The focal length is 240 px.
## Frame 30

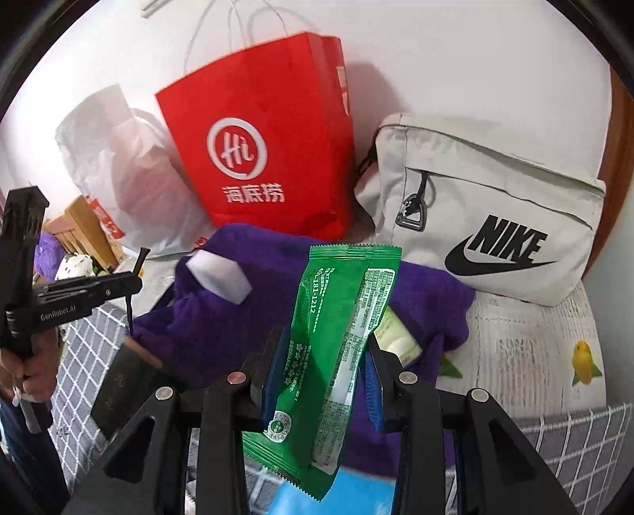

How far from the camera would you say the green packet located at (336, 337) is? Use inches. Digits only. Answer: 4.3
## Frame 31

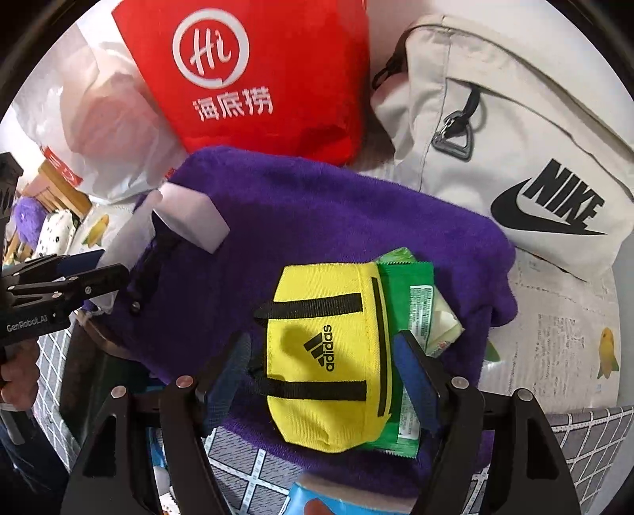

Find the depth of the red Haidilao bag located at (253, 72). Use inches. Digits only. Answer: 5.8
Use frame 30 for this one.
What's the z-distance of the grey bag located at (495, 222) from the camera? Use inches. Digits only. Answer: 7.8
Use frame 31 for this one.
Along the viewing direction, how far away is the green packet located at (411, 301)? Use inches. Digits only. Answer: 5.3
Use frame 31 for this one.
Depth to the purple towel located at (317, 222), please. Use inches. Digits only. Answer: 8.3
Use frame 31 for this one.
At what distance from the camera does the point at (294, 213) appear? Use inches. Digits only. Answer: 8.6
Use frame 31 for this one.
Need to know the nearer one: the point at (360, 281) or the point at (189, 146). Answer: point at (360, 281)
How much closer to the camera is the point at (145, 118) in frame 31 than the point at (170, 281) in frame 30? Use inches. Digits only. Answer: 5.4
